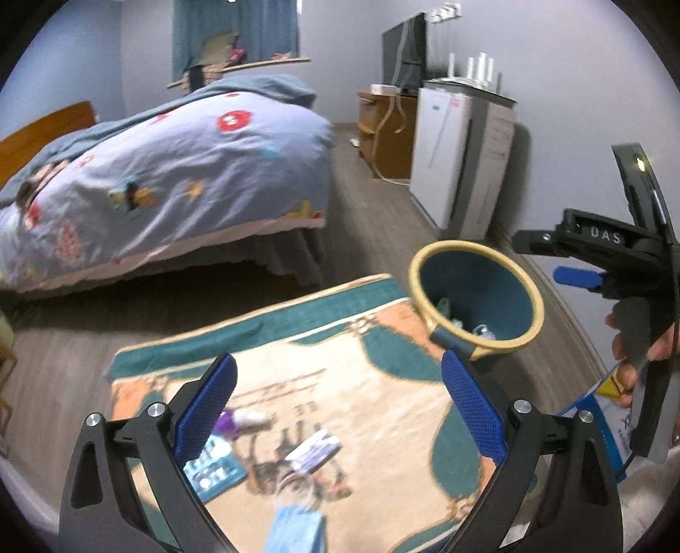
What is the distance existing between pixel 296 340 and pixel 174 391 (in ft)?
0.657

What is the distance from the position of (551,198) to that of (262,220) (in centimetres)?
87.8

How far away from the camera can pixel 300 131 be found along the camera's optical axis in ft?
1.451

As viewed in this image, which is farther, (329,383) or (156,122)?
(156,122)

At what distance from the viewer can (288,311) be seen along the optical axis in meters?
0.401

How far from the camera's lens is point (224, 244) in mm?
573

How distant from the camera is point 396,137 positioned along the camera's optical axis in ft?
4.061

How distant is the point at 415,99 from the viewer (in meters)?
1.092

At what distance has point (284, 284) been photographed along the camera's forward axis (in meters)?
0.784

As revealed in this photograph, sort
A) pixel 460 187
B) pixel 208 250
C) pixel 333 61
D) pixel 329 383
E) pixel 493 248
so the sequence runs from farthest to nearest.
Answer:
pixel 333 61 > pixel 493 248 > pixel 460 187 > pixel 208 250 > pixel 329 383

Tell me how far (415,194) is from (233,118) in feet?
2.955

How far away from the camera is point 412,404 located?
0.962 ft

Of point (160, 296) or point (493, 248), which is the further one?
point (493, 248)

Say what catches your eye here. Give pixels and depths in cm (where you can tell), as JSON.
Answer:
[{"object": "flat packet", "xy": [315, 453], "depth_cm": 24.4}, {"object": "pale blue face mask", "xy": [296, 528]}, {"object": "yellow-rimmed waste bin", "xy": [476, 298], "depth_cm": 54.3}, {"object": "small purple-and-white bottle", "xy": [247, 420], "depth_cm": 26.1}, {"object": "patterned rug", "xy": [383, 409], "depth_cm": 29.1}, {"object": "blue blister tray", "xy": [213, 468], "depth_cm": 21.6}]

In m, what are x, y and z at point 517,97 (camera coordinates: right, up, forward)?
(0.663, 0.684, 0.622)

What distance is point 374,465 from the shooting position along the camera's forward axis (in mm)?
239

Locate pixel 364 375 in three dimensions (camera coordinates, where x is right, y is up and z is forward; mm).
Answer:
(32, -123, 325)

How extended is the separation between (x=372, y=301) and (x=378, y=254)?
0.502 meters
